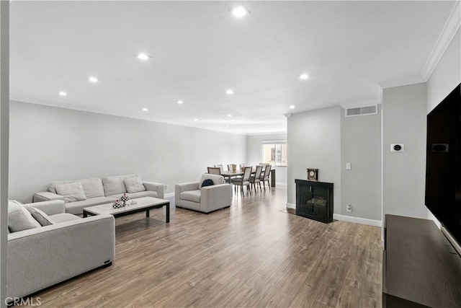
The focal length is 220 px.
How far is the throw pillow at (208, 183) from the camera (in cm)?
558.2
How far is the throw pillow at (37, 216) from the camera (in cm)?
251.2
